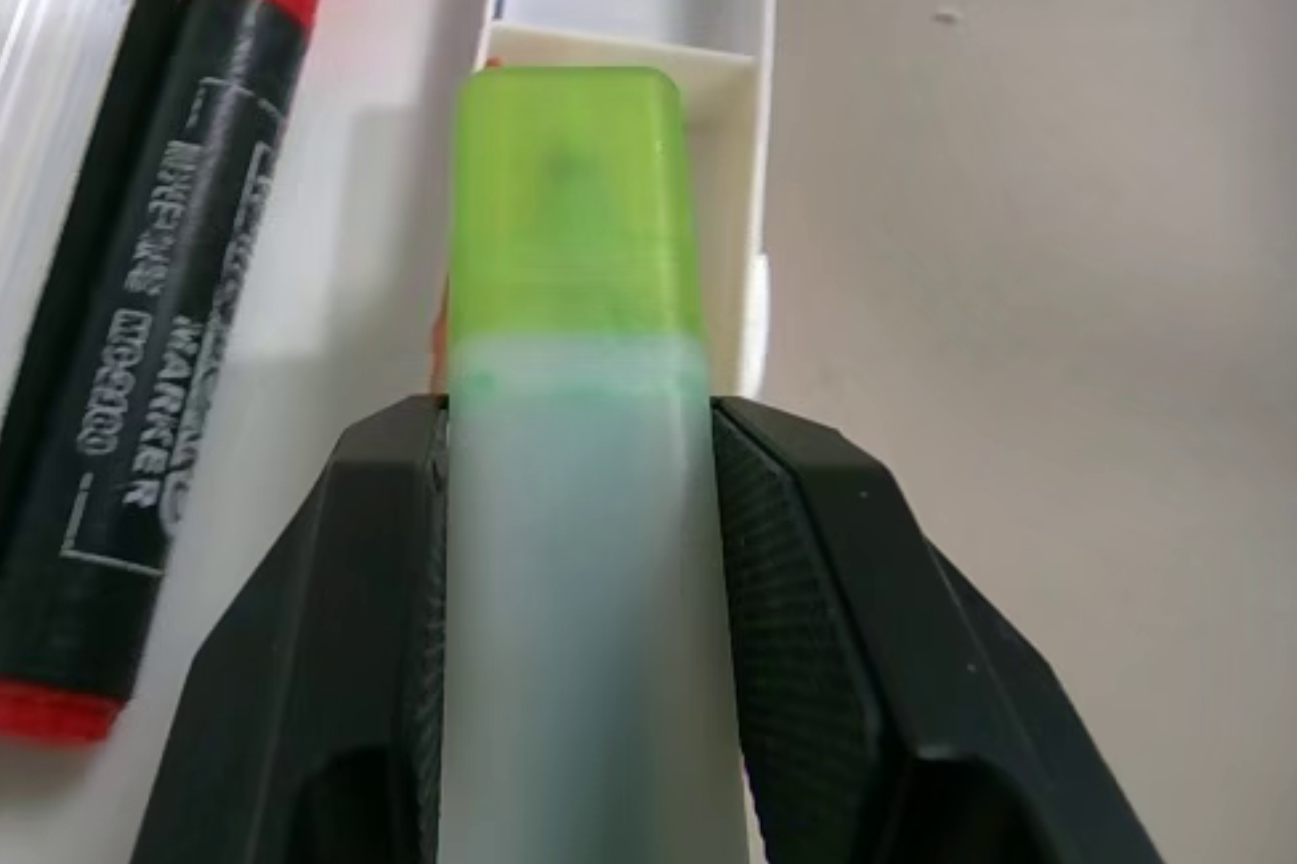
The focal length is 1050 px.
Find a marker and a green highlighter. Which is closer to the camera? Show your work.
Marker: pixel (51, 671), depth ≈ 10.3 cm
Green highlighter: pixel (591, 780), depth ≈ 8.0 cm
Compare the depths: 8.0 < 10.3
Closer: green highlighter
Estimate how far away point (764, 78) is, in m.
0.134
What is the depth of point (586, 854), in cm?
7.8
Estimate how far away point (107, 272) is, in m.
0.116
